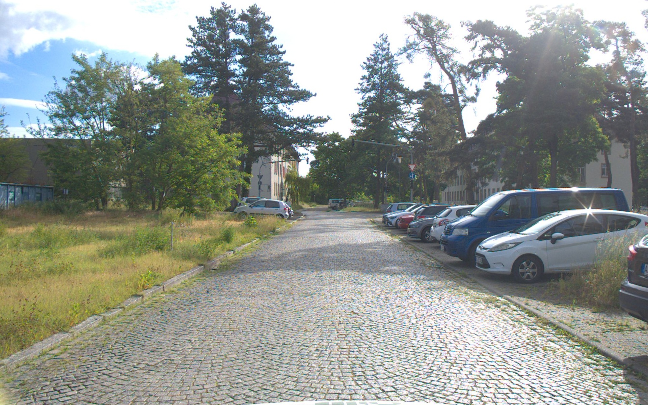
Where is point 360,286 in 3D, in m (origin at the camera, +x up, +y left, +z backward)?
(-1.54, -0.58, -10.11)

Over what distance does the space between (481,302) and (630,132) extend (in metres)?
60.2

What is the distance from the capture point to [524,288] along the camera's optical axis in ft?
34.8

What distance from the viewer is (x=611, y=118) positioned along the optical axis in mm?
74652

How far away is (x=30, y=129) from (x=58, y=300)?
3053cm

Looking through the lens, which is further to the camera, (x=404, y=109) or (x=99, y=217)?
(x=404, y=109)

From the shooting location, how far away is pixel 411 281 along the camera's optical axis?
36.0 ft

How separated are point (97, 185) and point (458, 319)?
30210mm

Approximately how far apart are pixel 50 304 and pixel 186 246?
7323 mm

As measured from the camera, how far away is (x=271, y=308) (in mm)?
7764

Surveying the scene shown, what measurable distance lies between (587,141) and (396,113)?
3312 cm

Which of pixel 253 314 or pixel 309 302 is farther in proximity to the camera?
pixel 309 302

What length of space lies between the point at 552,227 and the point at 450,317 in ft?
17.5

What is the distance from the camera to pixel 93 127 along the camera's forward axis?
33955 millimetres

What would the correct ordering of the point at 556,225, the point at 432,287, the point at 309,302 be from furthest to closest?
the point at 556,225 → the point at 432,287 → the point at 309,302

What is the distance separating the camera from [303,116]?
189ft

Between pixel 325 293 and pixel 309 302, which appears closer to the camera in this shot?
pixel 309 302

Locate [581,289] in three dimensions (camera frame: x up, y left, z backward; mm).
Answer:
(-1548, -4554, -9853)

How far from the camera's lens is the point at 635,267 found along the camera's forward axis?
21.0 ft

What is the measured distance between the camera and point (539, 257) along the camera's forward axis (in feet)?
38.3

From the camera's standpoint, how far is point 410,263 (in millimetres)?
14432

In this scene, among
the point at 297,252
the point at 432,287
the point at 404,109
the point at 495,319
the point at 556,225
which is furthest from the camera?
the point at 404,109

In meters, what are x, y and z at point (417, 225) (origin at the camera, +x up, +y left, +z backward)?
(-1.05, -3.61, -22.39)
